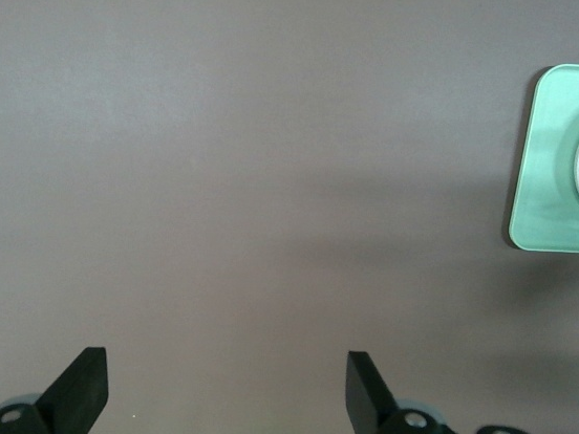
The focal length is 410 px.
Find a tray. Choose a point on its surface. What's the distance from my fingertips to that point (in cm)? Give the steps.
Where the fingertips would meet: pixel (227, 374), depth ~ 16.4 cm
Tray: pixel (543, 175), depth ~ 58.8 cm
Ahead = object depth - fingertip depth = 58.8 - 16.4 = 42.4 cm
Right of the fingertips ~ 43.5 cm
Down from the fingertips ~ -12.8 cm
Distance = sqrt(ahead**2 + right**2 + down**2) = sqrt(42.4**2 + 43.5**2 + (-12.8)**2) = 62.1 cm
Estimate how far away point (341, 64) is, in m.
0.559
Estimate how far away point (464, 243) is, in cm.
61.1
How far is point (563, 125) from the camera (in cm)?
57.6
